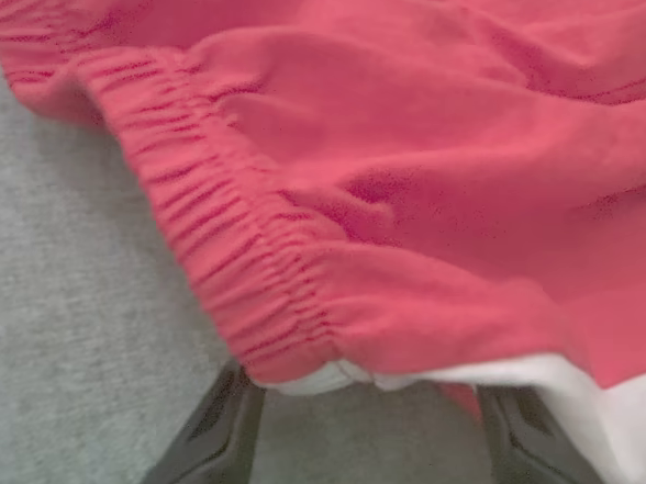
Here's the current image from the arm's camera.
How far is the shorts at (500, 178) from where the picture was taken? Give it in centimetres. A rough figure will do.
12 centimetres
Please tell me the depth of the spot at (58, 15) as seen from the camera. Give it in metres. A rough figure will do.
0.13 metres
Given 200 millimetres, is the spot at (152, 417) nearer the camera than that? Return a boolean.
true
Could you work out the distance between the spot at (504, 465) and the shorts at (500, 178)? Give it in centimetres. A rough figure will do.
7 centimetres
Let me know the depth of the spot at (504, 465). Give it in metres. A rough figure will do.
0.08 metres
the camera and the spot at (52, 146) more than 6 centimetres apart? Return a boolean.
true
